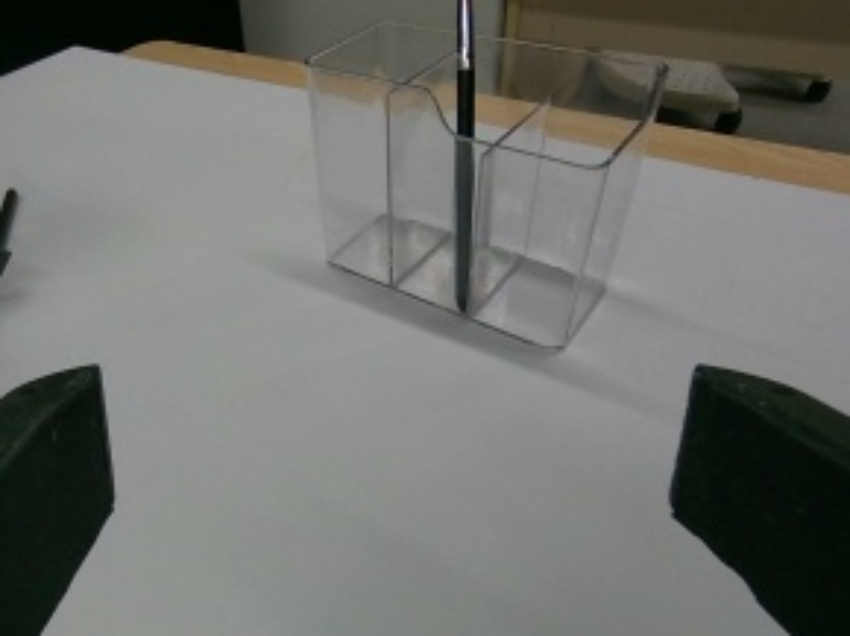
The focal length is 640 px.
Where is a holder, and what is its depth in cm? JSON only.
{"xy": [564, 98], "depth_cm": 25.7}
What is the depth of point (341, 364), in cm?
27.1
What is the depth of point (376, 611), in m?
0.193
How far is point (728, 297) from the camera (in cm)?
28.5
